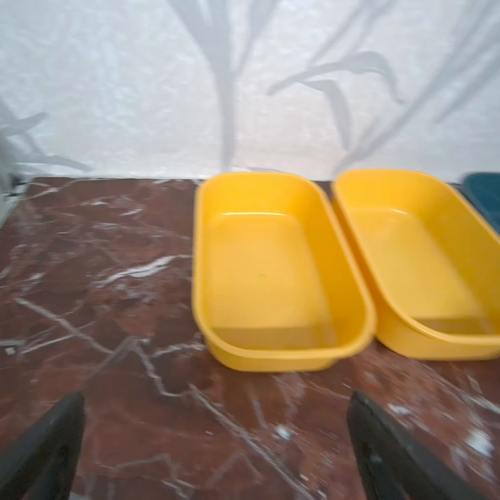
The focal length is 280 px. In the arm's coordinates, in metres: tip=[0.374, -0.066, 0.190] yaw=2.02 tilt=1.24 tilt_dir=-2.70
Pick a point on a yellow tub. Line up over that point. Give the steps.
Yellow tub: at (281, 303)
Where the gripper would land: (208, 489)
Offset right in the picture ≈ 0.084 m
Offset up in the picture ≈ 0.158 m
Picture right, in the arm's axes = (cos(yaw), sin(yaw)) = (cos(2.02), sin(2.02)) = (-0.434, 0.901)
Picture up, in the arm's axes = (-sin(yaw), cos(yaw)) = (-0.901, -0.434)
Move = offset right × picture right + offset up × picture up = 0.084 × (-0.434, 0.901) + 0.158 × (-0.901, -0.434) = (-0.179, 0.007) m
Goal = tip + move = (0.374, -0.066) + (-0.179, 0.007) = (0.195, -0.059) m
Distance to move = √((-0.179)² + 0.007²) = 0.179 m
Already lined up (within 0.02 m)? 0.179 ≥ 0.02, so no
